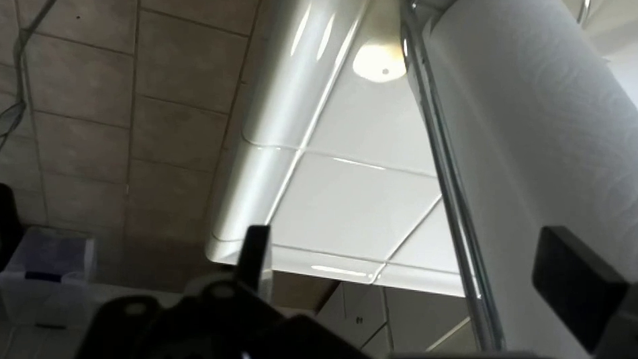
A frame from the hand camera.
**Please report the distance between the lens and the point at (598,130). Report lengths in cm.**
21.8

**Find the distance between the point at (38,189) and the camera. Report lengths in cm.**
179.5

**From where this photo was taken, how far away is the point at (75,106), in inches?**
60.0

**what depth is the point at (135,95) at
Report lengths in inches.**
59.3

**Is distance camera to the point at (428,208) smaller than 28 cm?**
No

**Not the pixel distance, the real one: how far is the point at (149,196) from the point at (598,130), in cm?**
180.9

